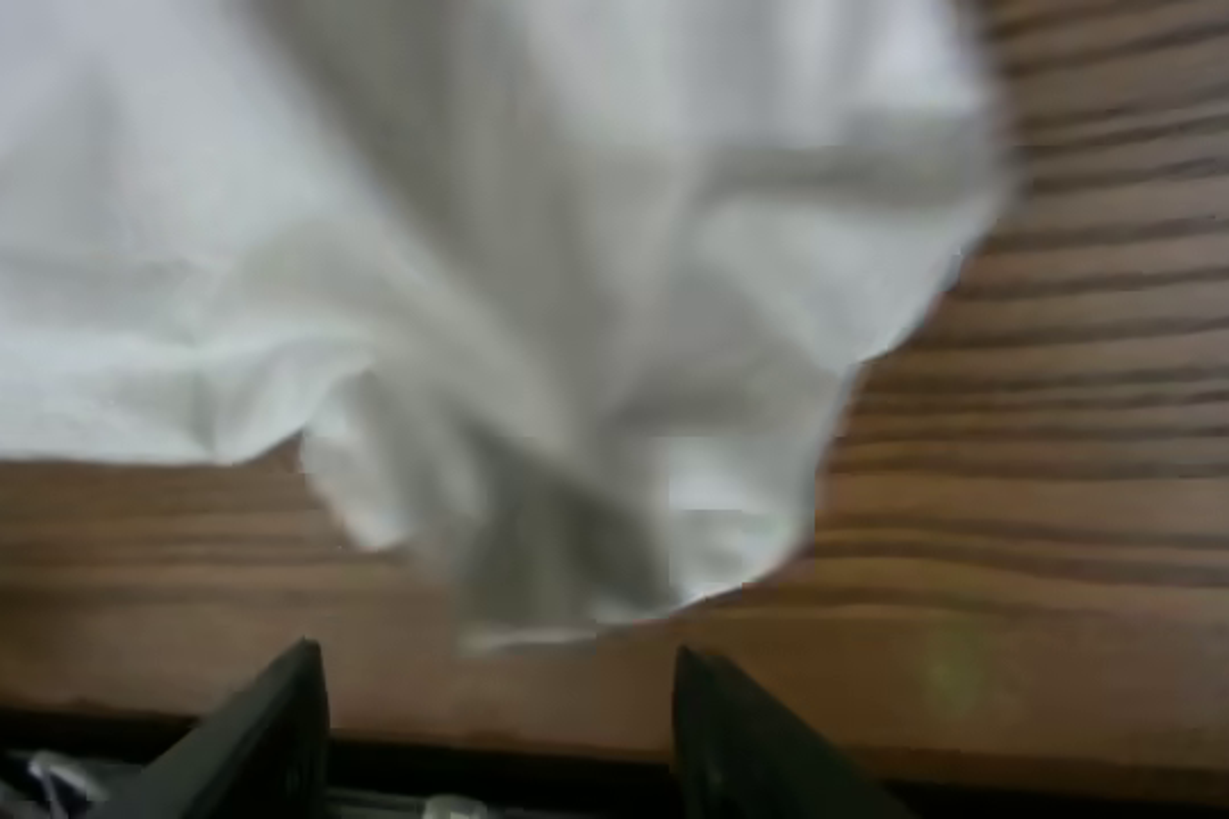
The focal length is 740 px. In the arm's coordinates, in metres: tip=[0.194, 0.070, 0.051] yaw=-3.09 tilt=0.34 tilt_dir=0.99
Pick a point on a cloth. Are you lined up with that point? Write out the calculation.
Cloth: at (515, 240)
Where the gripper would land: (586, 380)
Offset right in the picture ≈ -0.014 m
Offset up in the picture ≈ 0.028 m
Picture right, in the arm's axes = (cos(yaw), sin(yaw)) = (cos(-3.09), sin(-3.09)) = (-0.999, -0.052)
Picture up, in the arm's axes = (-sin(yaw), cos(yaw)) = (0.052, -0.999)
Move = offset right × picture right + offset up × picture up = -0.014 × (-0.999, -0.052) + 0.028 × (0.052, -0.999) = (0.015, -0.027) m
New position = tip + move = (0.194, 0.070) + (0.015, -0.027) = (0.209, 0.043) m
Length of the move = √(0.015² + (-0.027)²) = 0.031 m
Lined up (within 0.02 m)? 0.031 ≥ 0.02, so no
